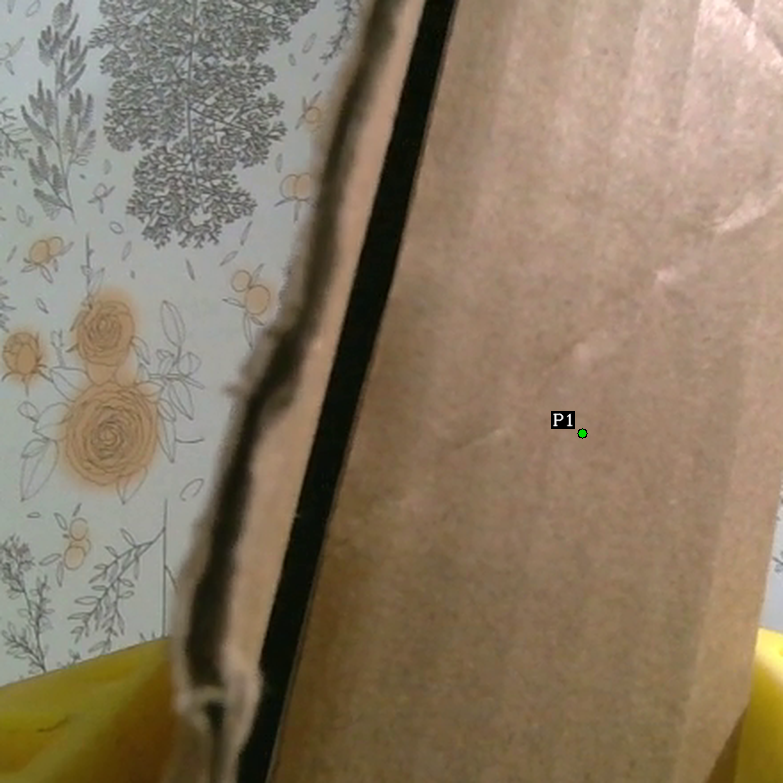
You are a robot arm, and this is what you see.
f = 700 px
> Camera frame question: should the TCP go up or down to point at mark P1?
up
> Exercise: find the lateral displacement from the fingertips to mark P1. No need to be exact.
13 mm right
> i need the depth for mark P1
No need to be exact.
72 mm
